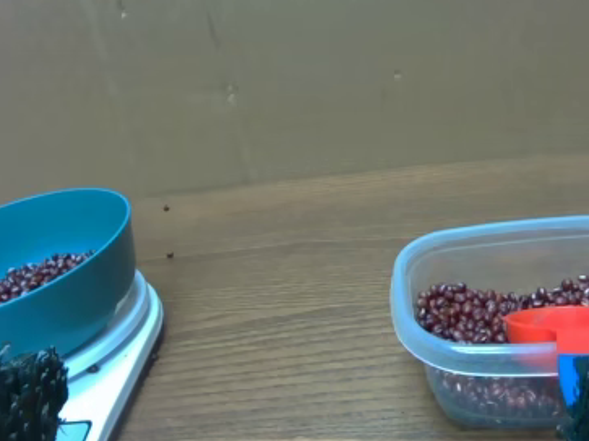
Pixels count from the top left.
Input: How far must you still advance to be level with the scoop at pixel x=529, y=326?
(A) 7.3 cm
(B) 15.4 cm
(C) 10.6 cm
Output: (B) 15.4 cm
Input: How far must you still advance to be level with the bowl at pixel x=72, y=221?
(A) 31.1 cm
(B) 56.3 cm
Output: (A) 31.1 cm
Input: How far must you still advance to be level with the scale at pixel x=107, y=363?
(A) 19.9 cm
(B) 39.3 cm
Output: (A) 19.9 cm
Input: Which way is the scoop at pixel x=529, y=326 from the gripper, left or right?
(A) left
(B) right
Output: (B) right
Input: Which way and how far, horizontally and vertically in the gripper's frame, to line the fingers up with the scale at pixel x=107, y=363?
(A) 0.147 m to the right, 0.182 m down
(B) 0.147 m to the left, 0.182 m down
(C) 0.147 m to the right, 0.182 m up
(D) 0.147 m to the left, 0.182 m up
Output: (B) 0.147 m to the left, 0.182 m down
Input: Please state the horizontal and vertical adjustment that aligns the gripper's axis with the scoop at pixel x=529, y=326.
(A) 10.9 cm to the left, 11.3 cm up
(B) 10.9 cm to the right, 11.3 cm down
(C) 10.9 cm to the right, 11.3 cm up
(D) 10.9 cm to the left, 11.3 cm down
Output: (B) 10.9 cm to the right, 11.3 cm down
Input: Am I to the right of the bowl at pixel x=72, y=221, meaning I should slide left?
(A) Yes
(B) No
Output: (A) Yes
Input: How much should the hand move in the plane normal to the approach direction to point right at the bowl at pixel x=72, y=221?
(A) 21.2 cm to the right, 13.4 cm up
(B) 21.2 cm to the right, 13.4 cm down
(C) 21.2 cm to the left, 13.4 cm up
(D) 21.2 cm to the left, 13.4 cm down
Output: (D) 21.2 cm to the left, 13.4 cm down
